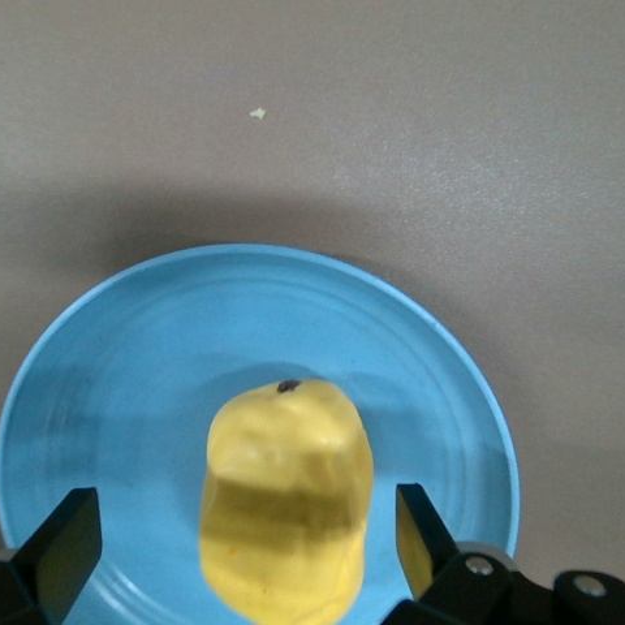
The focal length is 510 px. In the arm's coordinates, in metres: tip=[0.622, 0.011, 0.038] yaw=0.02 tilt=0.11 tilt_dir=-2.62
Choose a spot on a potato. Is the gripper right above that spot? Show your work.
Potato: at (285, 500)
Spot straight below the gripper: (248, 498)
Offset right in the image ≈ 0.013 m
Offset up in the image ≈ 0.004 m
Image right, in the arm's axes = (cos(yaw), sin(yaw)) = (cos(0.02), sin(0.02)) = (1.000, 0.020)
Image up, in the arm's axes = (-sin(yaw), cos(yaw)) = (-0.020, 1.000)
Move = offset right × image right + offset up × image up = 0.013 × (1.000, 0.020) + 0.004 × (-0.020, 1.000) = (0.013, 0.004) m
Target = tip + move = (0.622, 0.011) + (0.013, 0.004) = (0.635, 0.015) m
Distance to move = √(0.013² + 0.004²) = 0.014 m
Lined up (within 0.02 m)? 0.014 < 0.02, so yes
